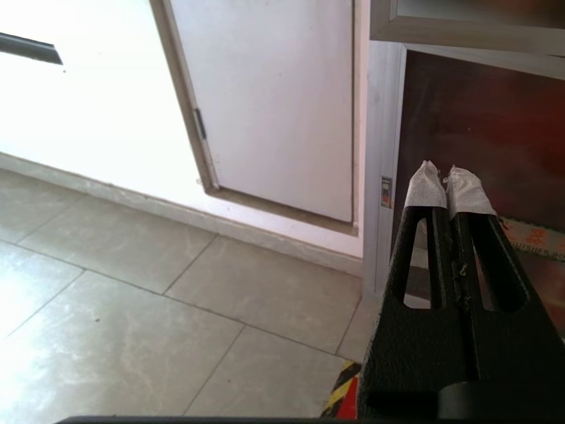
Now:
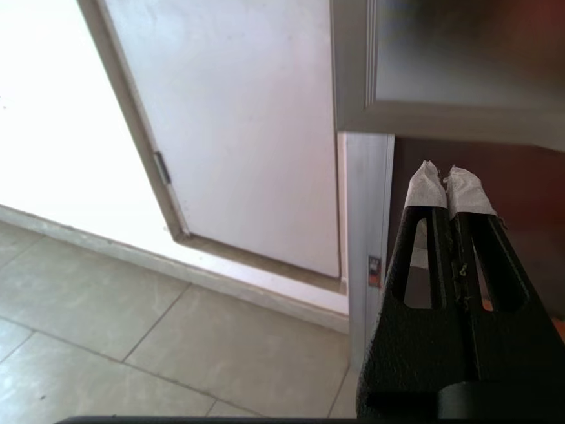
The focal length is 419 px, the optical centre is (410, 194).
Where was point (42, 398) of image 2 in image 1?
[97, 320]
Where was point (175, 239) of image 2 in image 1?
[206, 191]
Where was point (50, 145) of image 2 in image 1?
[101, 105]
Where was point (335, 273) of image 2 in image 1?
[348, 218]
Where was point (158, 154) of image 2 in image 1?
[197, 111]
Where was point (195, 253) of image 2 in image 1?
[224, 203]
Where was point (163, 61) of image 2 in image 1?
[208, 25]
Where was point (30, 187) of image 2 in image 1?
[77, 147]
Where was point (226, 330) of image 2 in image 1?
[251, 271]
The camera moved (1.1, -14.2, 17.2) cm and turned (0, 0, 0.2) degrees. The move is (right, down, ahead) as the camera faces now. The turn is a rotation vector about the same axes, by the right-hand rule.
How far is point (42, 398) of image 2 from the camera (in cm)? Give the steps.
Same point in image 1: (97, 320)
Lens distortion: small
Corrected for the turn = (97, 320) rotated by (0, 0, -0.2) degrees = (97, 321)
Disparity in y = 321 - 398 = -77 px
Pixels from centre = 321 - 194 = 127 px
Depth = (focal length · move down - pixels from centre · move ahead) / disparity = (419 · (-14.2) - 127 · 17.2) / (-77) = (-5949.8 - 2184.4) / (-77) = -8134.2 / (-77) = 105.6 cm
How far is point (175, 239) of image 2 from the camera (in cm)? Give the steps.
Same point in image 1: (206, 191)
Lens distortion: small
Corrected for the turn = (206, 191) rotated by (0, 0, -0.2) degrees = (206, 192)
Disparity in y = 192 - 239 = -47 px
Pixels from centre = 192 - 194 = -2 px
Depth = (focal length · move down - pixels from centre · move ahead) / disparity = (419 · (-14.2) - (-2) · 17.2) / (-47) = (-5949.8 - (-34.4)) / (-47) = -5915.4 / (-47) = 125.9 cm
